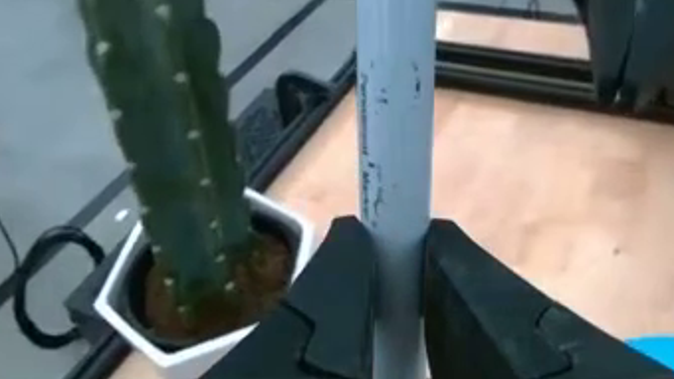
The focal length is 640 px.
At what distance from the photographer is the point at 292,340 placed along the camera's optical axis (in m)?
0.067

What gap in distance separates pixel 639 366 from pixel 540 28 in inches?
32.23

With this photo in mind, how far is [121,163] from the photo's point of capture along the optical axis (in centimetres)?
219.8

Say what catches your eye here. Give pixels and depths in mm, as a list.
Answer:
- pen [381, 124]: 95 mm

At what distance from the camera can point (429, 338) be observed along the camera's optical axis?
0.093m

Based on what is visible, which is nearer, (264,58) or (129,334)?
(129,334)

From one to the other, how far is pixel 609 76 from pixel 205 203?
0.239 m

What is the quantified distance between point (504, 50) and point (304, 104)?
0.255 m

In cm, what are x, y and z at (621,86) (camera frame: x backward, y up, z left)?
(-14.7, 2.4, -6.6)

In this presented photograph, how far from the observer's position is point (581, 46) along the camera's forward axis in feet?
2.524

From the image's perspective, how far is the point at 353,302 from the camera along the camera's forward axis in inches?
2.96

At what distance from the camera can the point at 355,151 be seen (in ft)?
2.297

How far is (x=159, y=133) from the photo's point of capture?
30.9 centimetres

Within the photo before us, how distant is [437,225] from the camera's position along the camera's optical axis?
103mm

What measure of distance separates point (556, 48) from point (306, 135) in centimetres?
32.6

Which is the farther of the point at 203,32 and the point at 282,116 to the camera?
the point at 282,116

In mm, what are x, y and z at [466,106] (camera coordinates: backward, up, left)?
(-732, 96, -148)

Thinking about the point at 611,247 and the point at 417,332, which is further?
the point at 611,247
